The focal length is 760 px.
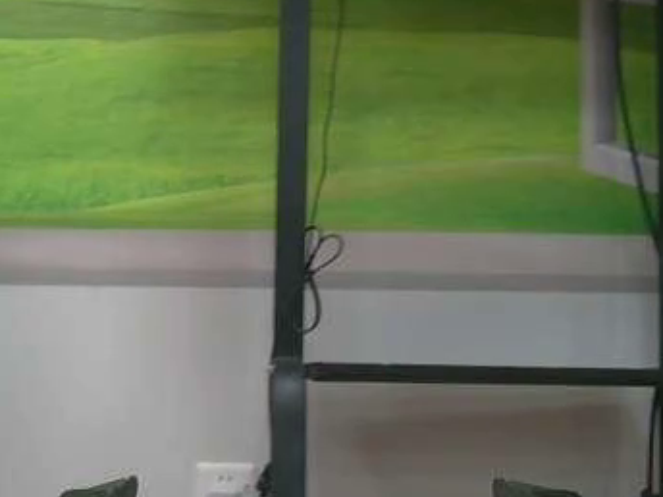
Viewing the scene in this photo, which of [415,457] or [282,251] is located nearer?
[282,251]

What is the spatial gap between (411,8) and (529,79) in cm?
20.4

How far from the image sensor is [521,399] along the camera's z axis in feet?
3.619

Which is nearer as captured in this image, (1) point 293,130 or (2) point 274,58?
(1) point 293,130

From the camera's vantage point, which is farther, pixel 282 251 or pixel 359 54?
pixel 359 54

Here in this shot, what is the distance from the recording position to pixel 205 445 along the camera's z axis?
1073 millimetres

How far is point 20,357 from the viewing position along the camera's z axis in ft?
3.532

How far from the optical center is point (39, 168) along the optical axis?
1114 millimetres

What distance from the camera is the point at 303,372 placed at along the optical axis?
2.824 ft

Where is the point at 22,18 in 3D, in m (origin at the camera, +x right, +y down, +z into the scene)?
(-0.467, -0.346, 1.142)

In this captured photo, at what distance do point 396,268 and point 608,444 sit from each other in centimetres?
39.9

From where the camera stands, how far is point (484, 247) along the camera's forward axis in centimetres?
112.8

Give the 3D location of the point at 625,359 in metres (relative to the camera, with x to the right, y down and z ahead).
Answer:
(0.427, 0.164, 1.120)

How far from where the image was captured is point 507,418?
109.8 cm

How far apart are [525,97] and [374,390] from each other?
1.595 ft

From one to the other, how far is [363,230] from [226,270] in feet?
0.687

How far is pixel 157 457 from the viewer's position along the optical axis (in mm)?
1068

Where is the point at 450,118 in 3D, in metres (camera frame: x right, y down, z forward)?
(0.172, -0.189, 1.151)

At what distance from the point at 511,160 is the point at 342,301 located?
32.4 centimetres

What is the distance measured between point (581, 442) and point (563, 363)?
0.117 meters

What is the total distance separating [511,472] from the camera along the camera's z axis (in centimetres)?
108.8
